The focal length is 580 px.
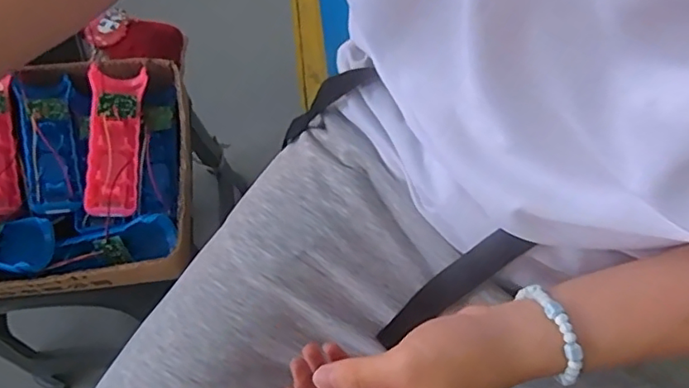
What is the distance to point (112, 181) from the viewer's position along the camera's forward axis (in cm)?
50.1

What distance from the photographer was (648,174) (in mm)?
293

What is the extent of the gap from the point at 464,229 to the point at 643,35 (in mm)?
203

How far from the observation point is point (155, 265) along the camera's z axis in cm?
48.3

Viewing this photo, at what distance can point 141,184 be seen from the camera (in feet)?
1.688

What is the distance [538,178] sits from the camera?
35.1cm

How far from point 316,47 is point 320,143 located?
83.1 centimetres

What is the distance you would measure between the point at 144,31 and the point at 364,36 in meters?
0.423

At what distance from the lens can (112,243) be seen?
0.496 m

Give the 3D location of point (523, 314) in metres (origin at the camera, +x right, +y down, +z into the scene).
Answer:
(0.103, 0.070, 0.337)

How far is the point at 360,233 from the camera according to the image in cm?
44.3

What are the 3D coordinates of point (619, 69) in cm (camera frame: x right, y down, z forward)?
(11.7, -5.3, 25.7)

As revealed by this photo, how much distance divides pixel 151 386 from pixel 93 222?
0.567 ft

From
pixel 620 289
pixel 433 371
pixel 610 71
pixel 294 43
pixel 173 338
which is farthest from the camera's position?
pixel 294 43

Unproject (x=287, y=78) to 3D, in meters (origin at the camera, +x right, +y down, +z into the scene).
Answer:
(-0.125, -0.248, 1.256)

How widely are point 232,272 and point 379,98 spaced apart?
0.170 metres

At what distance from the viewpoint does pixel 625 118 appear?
0.906 ft

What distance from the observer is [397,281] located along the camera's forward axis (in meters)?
0.445

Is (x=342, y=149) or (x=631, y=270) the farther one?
(x=342, y=149)

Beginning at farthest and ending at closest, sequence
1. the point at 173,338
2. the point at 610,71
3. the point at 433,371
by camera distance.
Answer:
1. the point at 173,338
2. the point at 433,371
3. the point at 610,71

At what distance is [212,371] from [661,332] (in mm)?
294

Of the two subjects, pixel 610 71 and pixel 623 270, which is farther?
pixel 623 270

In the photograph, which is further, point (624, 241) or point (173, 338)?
point (173, 338)
